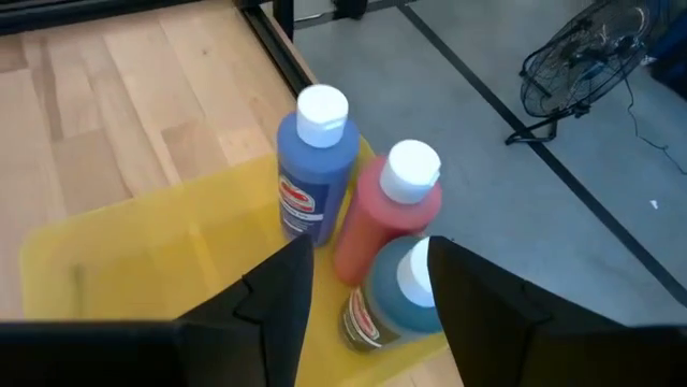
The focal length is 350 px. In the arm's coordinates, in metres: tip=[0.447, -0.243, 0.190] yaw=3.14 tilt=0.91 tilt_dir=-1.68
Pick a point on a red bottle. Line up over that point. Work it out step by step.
Red bottle: at (383, 215)
Where the gripper would land: (322, 342)
Gap right in the picture ≈ 0.020 m
Gap up in the picture ≈ 0.046 m
Picture right, in the arm's axes = (cos(yaw), sin(yaw)) = (cos(3.14), sin(3.14)) = (-1.000, 0.002)
Picture up, in the arm's axes = (-sin(yaw), cos(yaw)) = (-0.002, -1.000)
Move = gap right × picture right + gap up × picture up = 0.020 × (-1.000, 0.002) + 0.046 × (-0.002, -1.000) = (-0.020, -0.046) m
Goal = tip + move = (0.447, -0.243) + (-0.020, -0.046) = (0.427, -0.289) m
Distance to move = √((-0.020)² + (-0.046)²) = 0.050 m
Already lined up (within 0.02 m)? 0.050 ≥ 0.02, so no
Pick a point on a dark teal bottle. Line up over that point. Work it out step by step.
Dark teal bottle: at (396, 303)
Where the gripper would land: (322, 342)
Gap right in the picture ≈ 0.023 m
Gap up in the picture ≈ -0.001 m
Picture right, in the arm's axes = (cos(yaw), sin(yaw)) = (cos(3.14), sin(3.14)) = (-1.000, 0.002)
Picture up, in the arm's axes = (-sin(yaw), cos(yaw)) = (-0.002, -1.000)
Move = gap right × picture right + gap up × picture up = 0.023 × (-1.000, 0.002) + (-0.001) × (-0.002, -1.000) = (-0.023, 0.001) m
Goal = tip + move = (0.447, -0.243) + (-0.023, 0.001) = (0.424, -0.242) m
Distance to move = √((-0.023)² + 0.001²) = 0.023 m
Already lined up (within 0.02 m)? 0.023 ≥ 0.02, so no
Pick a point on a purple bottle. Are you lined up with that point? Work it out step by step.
Purple bottle: at (315, 171)
Where the gripper would land: (322, 342)
Gap right in the picture ≈ -0.018 m
Gap up in the picture ≈ 0.073 m
Picture right, in the arm's axes = (cos(yaw), sin(yaw)) = (cos(3.14), sin(3.14)) = (-1.000, 0.002)
Picture up, in the arm's axes = (-sin(yaw), cos(yaw)) = (-0.002, -1.000)
Move = gap right × picture right + gap up × picture up = -0.018 × (-1.000, 0.002) + 0.073 × (-0.002, -1.000) = (0.018, -0.073) m
Goal = tip + move = (0.447, -0.243) + (0.018, -0.073) = (0.465, -0.316) m
Distance to move = √(0.018² + (-0.073)²) = 0.075 m
Lined up (within 0.02 m)? 0.075 ≥ 0.02, so no
